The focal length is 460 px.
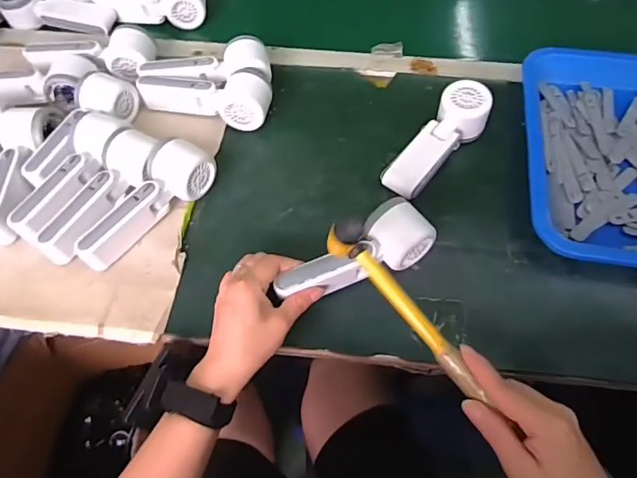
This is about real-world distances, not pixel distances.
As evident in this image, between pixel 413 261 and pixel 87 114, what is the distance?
0.41 meters

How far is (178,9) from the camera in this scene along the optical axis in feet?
2.23

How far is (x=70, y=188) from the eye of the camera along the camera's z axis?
50.5cm

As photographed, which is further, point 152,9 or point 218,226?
point 152,9

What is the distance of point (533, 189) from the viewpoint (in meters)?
0.50

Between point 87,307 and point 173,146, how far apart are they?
0.19 m

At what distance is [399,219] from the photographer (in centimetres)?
44.7

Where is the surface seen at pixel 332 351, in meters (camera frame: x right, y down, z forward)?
(0.013, 0.108, 0.446)

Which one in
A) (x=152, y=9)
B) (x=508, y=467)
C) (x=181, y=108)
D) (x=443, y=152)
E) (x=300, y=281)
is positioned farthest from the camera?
(x=152, y=9)

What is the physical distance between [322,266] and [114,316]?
21.2cm

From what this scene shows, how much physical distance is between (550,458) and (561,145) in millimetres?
383

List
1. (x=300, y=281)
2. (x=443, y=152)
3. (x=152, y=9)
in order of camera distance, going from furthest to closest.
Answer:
(x=152, y=9), (x=443, y=152), (x=300, y=281)

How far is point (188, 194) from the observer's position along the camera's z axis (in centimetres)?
50.7

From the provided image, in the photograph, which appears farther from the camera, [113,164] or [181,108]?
[181,108]

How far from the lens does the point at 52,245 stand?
1.502ft

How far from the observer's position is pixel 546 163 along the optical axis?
54.0 centimetres

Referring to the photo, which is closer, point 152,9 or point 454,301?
point 454,301

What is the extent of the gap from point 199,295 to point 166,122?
253 millimetres

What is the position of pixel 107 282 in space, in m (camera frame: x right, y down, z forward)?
(-0.218, 0.045, 0.479)

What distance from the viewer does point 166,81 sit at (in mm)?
591

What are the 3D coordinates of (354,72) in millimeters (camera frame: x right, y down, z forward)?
(51, -235, 654)

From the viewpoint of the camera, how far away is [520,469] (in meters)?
0.32

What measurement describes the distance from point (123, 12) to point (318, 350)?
0.59 metres
